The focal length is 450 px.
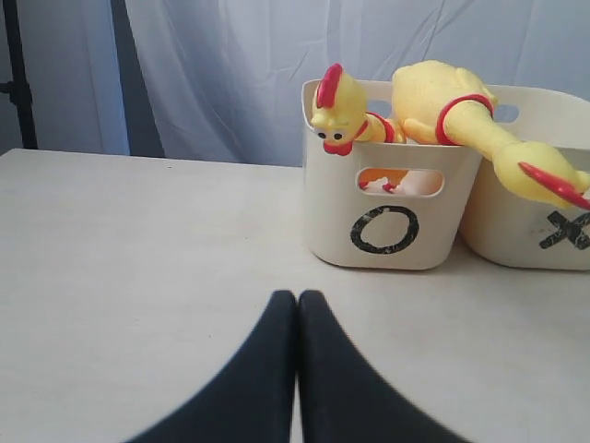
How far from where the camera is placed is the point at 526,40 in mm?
734

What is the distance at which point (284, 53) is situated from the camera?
0.788 metres

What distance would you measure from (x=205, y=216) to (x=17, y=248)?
0.195 meters

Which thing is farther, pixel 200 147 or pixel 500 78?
pixel 200 147

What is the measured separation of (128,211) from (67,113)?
659 mm

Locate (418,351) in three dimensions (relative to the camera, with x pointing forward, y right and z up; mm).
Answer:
(378, 103, -125)

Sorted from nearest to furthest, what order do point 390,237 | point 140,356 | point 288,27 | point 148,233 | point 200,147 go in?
point 140,356 → point 390,237 → point 148,233 → point 288,27 → point 200,147

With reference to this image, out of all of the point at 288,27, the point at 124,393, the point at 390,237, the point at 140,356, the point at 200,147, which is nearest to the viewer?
the point at 124,393

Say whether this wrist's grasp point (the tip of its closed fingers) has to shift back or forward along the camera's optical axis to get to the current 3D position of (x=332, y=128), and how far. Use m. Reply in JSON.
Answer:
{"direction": "forward", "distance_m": 0.187}

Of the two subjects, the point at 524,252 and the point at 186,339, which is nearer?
the point at 186,339

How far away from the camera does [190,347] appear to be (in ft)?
1.202

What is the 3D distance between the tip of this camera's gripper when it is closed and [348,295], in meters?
0.325

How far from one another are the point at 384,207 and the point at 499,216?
0.135 metres

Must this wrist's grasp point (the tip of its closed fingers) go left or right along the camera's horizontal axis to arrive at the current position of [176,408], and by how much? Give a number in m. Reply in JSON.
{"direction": "left", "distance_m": 0.083}

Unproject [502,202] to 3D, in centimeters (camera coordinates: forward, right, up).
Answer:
(46.3, 21.2, -0.2)

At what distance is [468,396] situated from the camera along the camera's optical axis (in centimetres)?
34.1

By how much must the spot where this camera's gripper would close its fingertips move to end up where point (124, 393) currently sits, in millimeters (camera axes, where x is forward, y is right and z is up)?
(206, -122, -105)

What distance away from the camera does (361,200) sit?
0.416 meters

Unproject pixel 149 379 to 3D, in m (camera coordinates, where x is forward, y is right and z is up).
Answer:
(0.337, -0.106, -0.132)

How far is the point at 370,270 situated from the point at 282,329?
15.35 inches

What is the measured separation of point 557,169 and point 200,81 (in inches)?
28.62

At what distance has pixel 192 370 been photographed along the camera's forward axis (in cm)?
34.6

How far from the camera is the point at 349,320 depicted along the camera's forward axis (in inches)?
15.94

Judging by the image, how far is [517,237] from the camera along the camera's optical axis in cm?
47.0

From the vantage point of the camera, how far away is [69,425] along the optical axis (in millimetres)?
302

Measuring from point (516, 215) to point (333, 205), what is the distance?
0.192 m

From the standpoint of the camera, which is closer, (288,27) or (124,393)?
(124,393)
